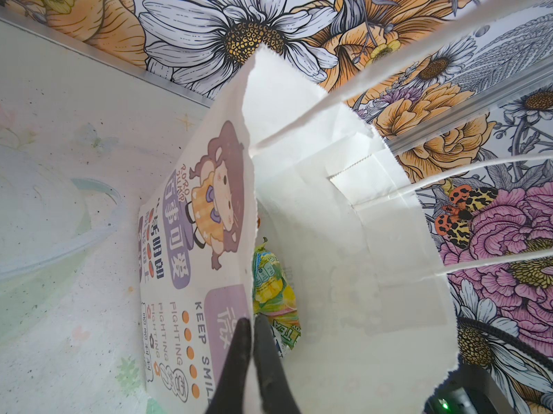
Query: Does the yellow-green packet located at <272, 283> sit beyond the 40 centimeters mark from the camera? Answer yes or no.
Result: no
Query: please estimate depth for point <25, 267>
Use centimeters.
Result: Around 20.9 centimeters.
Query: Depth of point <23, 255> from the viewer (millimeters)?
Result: I'd estimate 211 millimeters.
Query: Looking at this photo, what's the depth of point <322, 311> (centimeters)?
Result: Close to 27.0 centimeters.
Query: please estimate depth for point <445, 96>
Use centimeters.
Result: Estimated at 62.2 centimeters.
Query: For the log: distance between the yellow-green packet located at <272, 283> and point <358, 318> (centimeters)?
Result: Best guess: 9.2 centimeters.
